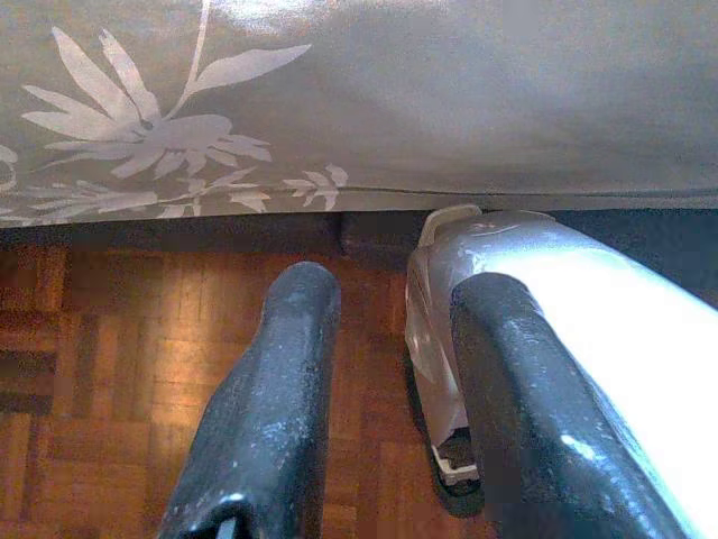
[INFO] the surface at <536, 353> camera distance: 6.6 cm
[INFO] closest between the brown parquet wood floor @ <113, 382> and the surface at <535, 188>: the surface at <535, 188>
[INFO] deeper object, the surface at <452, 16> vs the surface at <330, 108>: the surface at <330, 108>
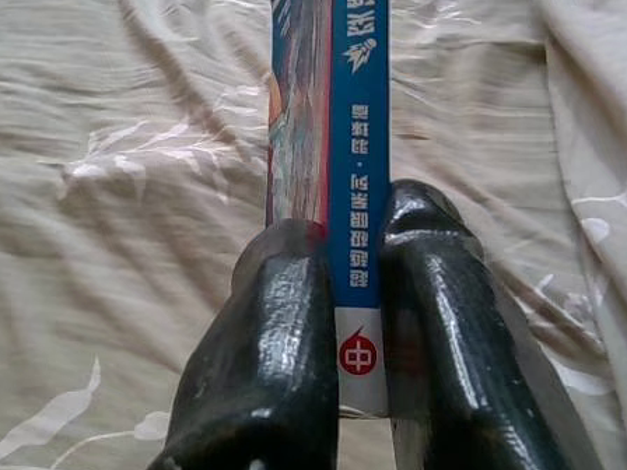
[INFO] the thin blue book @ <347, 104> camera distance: 8.9 cm
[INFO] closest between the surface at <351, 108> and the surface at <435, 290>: the surface at <435, 290>
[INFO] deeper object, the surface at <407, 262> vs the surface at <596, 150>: the surface at <596, 150>
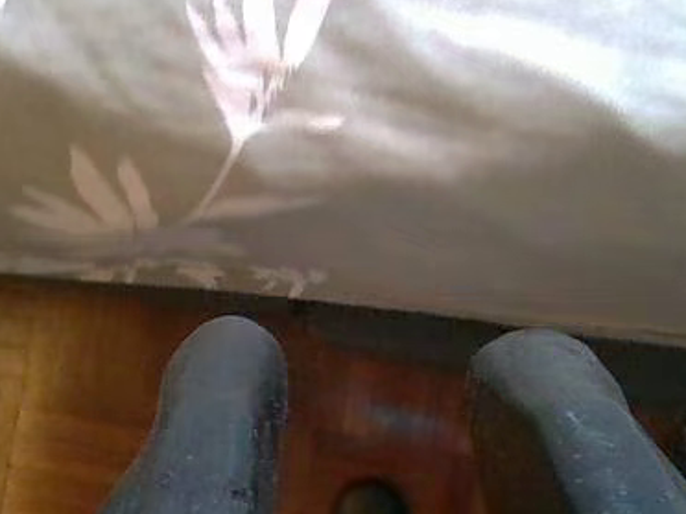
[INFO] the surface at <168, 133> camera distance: 22.8 cm
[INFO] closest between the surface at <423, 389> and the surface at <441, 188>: the surface at <441, 188>
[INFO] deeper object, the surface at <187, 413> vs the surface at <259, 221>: the surface at <259, 221>
